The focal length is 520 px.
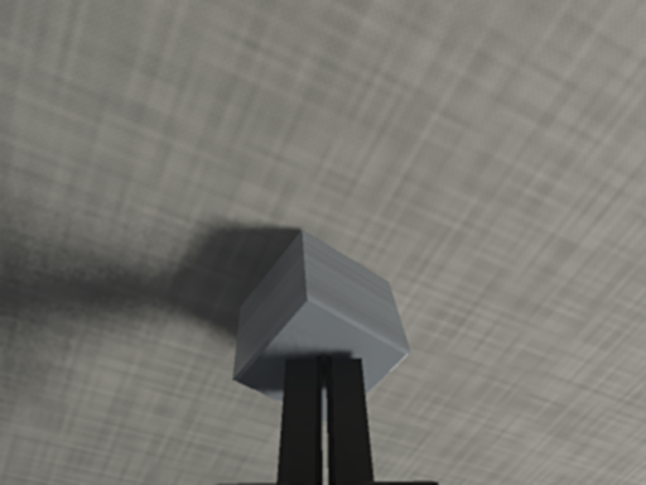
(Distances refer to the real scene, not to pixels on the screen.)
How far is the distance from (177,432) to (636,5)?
0.190 m

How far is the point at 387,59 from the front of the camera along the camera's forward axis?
0.421 feet

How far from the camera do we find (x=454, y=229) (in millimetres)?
154

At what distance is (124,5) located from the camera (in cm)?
11.8

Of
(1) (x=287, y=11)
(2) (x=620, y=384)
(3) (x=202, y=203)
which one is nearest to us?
(1) (x=287, y=11)

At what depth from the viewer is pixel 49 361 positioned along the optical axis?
16.9 centimetres

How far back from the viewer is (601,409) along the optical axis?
0.199m

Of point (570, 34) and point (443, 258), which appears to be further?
point (443, 258)

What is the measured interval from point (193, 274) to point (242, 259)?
16mm

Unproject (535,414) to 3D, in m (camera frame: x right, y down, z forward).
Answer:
(0.080, 0.065, 0.198)

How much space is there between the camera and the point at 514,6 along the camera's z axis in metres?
0.124

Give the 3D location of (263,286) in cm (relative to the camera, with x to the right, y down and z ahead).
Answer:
(-1.8, 1.3, 15.3)

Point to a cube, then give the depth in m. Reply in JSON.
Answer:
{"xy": [317, 318], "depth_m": 0.126}

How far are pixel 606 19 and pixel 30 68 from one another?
138 millimetres

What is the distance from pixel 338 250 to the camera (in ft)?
0.508

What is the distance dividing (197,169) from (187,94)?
2.0 centimetres

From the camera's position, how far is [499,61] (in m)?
0.130

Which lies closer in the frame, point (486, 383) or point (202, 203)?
point (202, 203)
